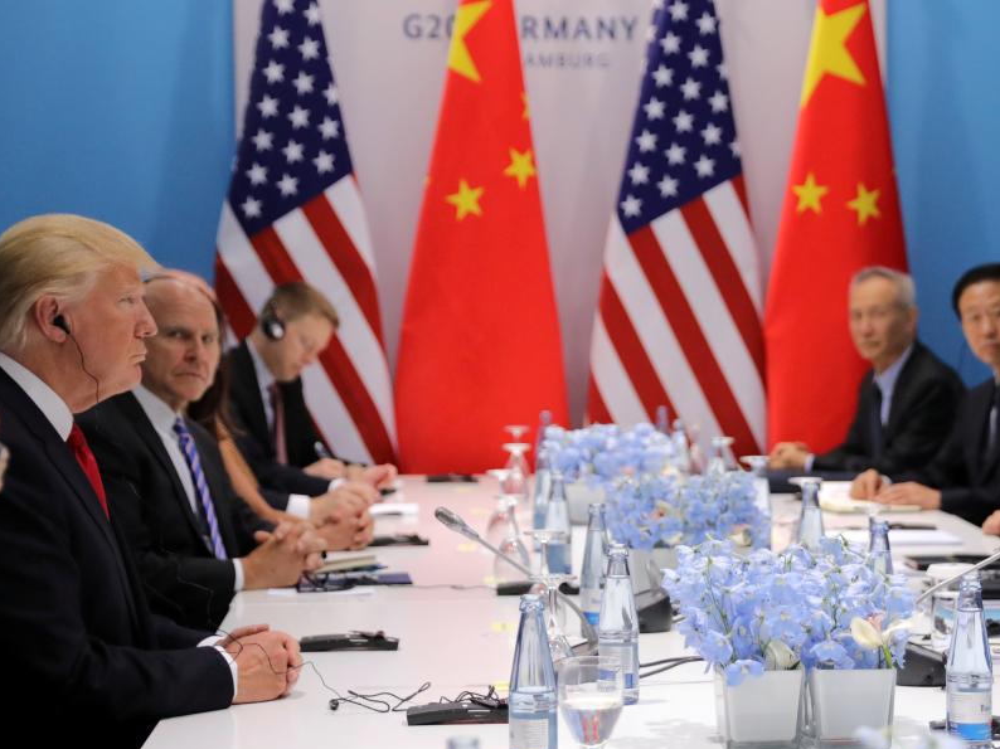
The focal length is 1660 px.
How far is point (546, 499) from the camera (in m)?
4.883
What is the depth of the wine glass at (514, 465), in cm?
500.0
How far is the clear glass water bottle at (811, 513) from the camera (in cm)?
379.3
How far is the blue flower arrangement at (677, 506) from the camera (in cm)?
352.3
